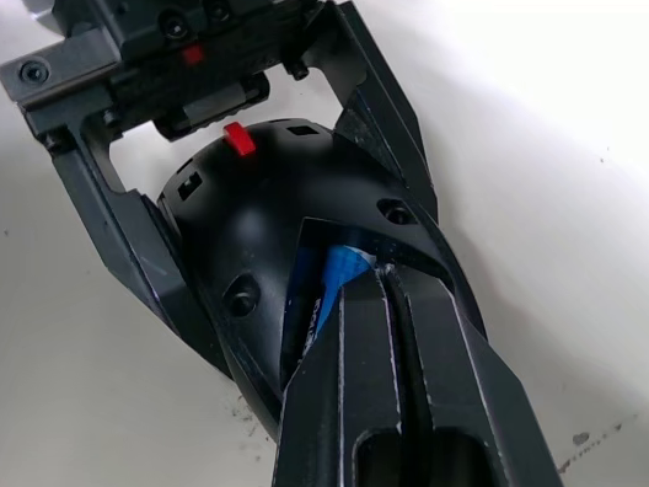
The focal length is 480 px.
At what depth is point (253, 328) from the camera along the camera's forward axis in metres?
0.102

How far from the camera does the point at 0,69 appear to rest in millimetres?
105

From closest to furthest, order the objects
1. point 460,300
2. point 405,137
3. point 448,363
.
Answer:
point 448,363
point 460,300
point 405,137

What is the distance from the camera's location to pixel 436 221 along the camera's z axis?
129 mm

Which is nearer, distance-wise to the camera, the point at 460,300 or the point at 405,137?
the point at 460,300

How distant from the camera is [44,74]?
0.107 meters

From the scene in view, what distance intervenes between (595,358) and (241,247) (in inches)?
3.59

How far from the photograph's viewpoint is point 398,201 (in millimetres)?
118

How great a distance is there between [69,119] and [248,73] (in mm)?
55

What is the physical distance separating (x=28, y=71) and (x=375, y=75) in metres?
0.082

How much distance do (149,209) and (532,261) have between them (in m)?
0.103

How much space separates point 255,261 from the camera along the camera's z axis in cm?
10.7

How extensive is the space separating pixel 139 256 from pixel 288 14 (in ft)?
0.235

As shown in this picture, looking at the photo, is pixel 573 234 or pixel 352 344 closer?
pixel 352 344

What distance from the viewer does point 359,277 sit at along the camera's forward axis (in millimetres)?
95

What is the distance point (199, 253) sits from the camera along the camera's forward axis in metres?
0.116

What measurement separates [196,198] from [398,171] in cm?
5.3

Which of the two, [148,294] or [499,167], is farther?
[499,167]

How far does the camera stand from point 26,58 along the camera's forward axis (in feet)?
0.348

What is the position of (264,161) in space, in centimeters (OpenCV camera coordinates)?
(-1.5, -2.1, 12.5)

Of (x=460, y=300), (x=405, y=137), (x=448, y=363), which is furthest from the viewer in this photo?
(x=405, y=137)

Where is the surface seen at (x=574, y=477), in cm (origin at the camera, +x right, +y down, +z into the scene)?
(5.5, 5.2, 10.4)

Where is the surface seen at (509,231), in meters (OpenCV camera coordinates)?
(0.055, -0.004, 0.143)
